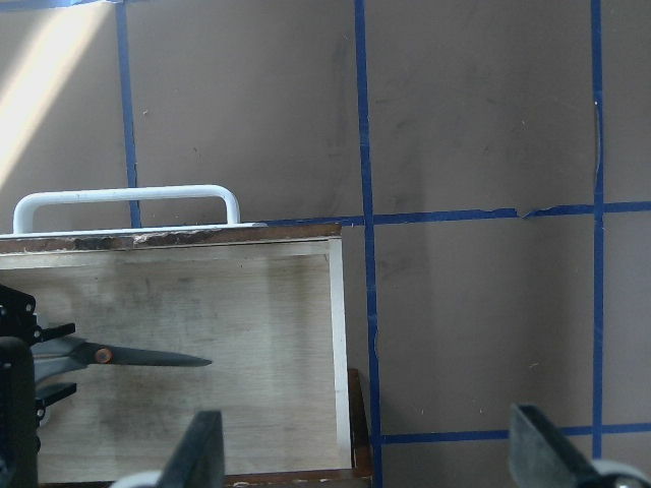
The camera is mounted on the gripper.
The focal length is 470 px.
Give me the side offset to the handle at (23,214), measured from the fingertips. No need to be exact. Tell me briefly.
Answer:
For the handle at (23,214): 237 mm to the left.
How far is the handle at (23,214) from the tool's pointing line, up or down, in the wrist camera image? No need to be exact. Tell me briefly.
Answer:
About 61 mm up.
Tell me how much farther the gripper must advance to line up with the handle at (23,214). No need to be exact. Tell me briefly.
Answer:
191 mm ahead.
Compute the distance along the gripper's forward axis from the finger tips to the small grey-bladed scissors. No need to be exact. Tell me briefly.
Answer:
About 199 mm.
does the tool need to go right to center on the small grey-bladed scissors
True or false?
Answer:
False.
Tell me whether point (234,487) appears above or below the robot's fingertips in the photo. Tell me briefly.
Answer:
In the photo, point (234,487) is below the robot's fingertips.
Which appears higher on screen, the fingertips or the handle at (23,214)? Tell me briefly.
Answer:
In the picture, the handle at (23,214) appears higher than the fingertips.
